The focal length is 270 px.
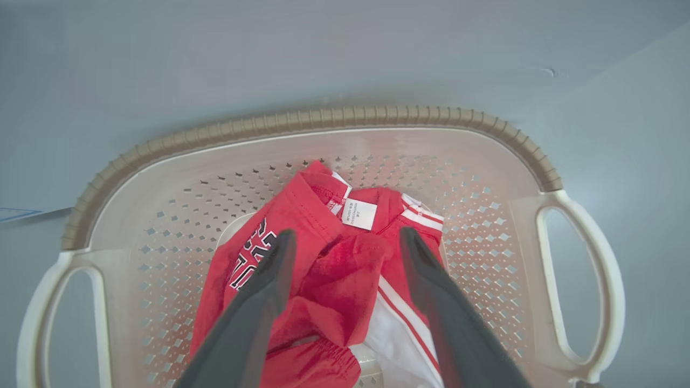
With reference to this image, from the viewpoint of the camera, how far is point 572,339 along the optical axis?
12.90 inches

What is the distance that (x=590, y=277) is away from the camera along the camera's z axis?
0.335 meters

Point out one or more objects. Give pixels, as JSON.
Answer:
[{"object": "small white label", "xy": [359, 214]}, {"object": "red clothes", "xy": [323, 259]}]
